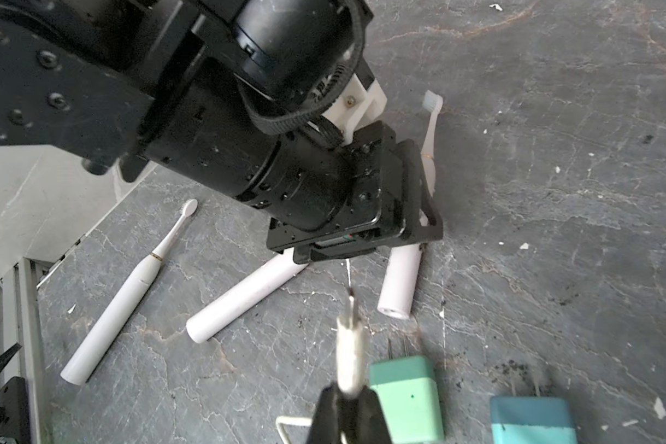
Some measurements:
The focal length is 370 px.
What side-to-side motion aligns the claw with the green charger?
Right by 3.2 centimeters.
Where along the depth axis is the green charger, counting from the camera?
~23.0 centimeters.
